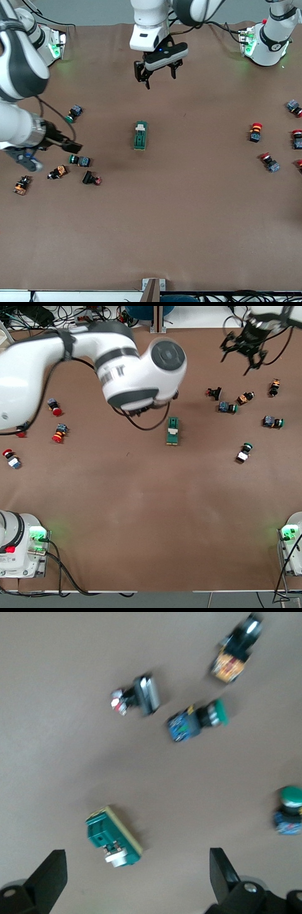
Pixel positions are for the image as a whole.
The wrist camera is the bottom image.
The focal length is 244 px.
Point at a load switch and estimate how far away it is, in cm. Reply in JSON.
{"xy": [112, 837], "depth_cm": 41.7}
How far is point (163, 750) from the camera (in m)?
0.381
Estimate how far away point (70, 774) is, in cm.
41.8
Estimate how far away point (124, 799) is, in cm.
43.0
